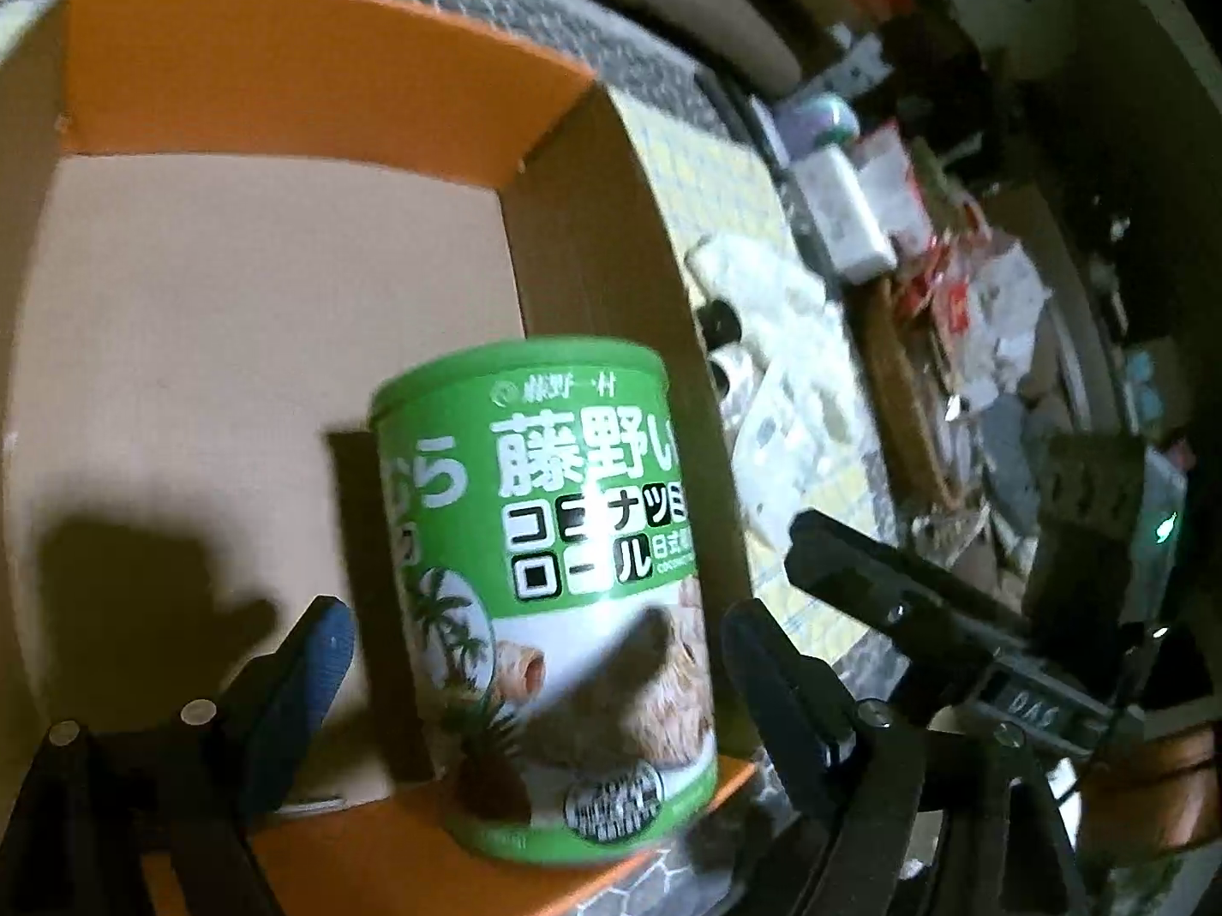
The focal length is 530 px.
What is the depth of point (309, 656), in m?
0.09
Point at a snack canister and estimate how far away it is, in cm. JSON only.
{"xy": [533, 482], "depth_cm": 12.7}
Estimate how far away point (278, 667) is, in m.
0.08
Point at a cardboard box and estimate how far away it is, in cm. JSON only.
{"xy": [214, 204], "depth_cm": 17.3}
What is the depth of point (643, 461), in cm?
13.7
